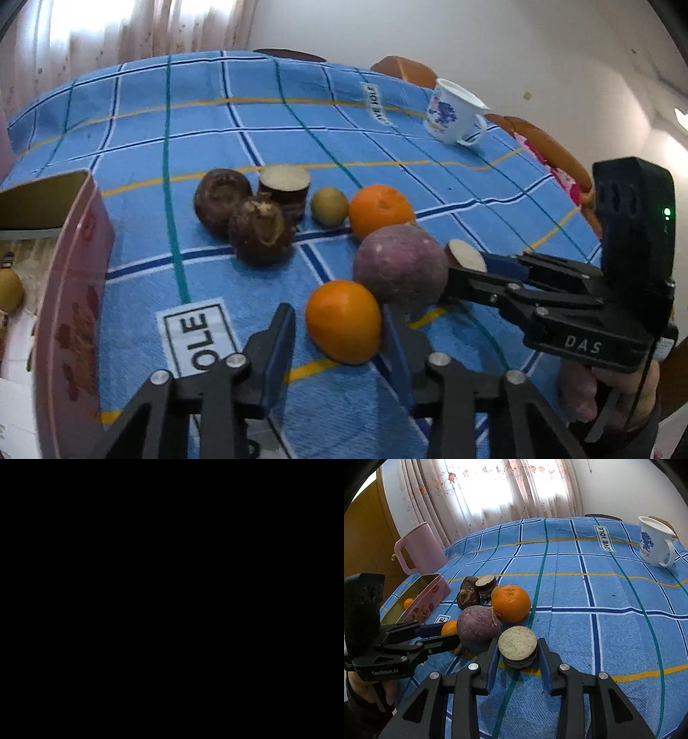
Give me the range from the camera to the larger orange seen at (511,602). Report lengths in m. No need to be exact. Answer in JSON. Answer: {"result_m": 0.14}
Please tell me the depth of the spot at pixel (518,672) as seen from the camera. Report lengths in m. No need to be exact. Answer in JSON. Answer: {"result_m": 0.12}
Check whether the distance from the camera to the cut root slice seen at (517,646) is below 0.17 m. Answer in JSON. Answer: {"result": true}
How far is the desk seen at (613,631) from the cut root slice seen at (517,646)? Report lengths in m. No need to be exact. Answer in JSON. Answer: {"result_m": 0.10}
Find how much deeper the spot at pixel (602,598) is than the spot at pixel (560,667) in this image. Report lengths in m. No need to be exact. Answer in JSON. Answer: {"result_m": 0.07}
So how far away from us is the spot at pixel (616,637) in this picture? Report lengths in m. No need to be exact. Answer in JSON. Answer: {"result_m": 0.11}
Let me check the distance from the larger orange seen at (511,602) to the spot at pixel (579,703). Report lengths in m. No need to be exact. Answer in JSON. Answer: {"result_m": 0.11}
